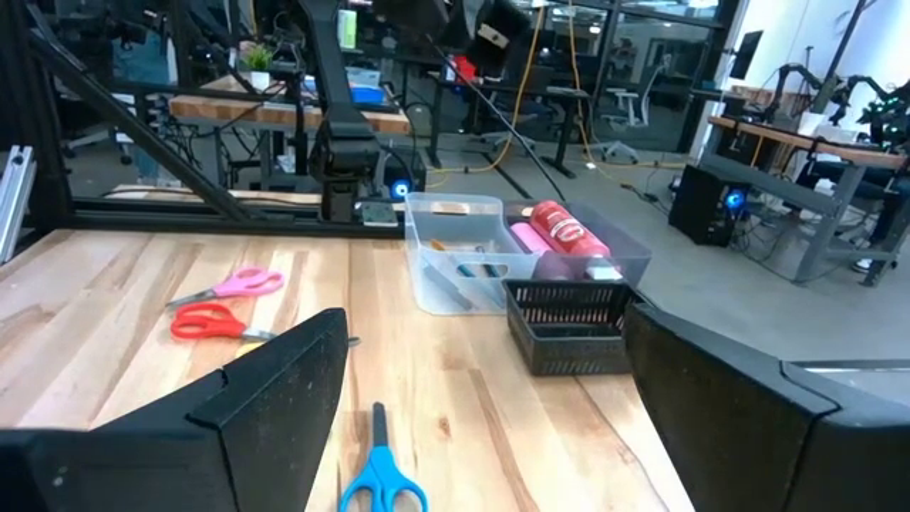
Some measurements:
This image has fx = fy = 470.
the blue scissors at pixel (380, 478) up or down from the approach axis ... down
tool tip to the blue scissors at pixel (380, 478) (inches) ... 10.0
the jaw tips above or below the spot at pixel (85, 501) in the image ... above
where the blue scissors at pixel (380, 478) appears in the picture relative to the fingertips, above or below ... below
